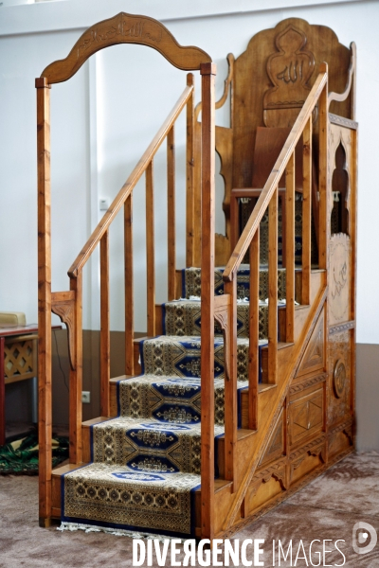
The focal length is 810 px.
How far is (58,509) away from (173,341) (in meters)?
1.15

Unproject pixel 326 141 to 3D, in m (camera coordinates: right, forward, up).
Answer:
(0.82, 4.86, 0.85)

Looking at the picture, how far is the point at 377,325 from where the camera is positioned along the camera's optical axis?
5422mm

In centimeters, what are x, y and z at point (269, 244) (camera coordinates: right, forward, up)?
(42, 426, 21)

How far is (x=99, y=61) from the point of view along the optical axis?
19.9 ft

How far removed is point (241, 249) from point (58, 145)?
287cm

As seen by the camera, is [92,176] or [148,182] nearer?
[148,182]

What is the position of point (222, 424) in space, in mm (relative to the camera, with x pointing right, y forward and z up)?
(165, 4102, -710)

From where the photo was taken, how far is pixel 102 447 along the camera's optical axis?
13.6 feet

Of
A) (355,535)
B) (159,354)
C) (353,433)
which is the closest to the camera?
(355,535)

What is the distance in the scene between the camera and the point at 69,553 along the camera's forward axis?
3531mm

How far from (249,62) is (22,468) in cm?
313

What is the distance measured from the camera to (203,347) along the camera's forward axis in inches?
140

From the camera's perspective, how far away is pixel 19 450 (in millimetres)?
5332

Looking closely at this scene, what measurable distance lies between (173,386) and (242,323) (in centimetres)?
63

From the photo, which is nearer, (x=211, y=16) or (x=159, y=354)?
(x=159, y=354)

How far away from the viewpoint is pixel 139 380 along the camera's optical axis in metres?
4.43

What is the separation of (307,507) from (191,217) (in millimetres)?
2150

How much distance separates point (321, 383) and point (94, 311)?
1.97 meters

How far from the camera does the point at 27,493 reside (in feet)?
14.7

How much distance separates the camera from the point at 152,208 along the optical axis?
4.96m

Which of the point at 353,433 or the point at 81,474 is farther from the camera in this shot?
the point at 353,433

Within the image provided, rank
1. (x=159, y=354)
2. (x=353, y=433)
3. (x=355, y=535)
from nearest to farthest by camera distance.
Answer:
(x=355, y=535)
(x=159, y=354)
(x=353, y=433)
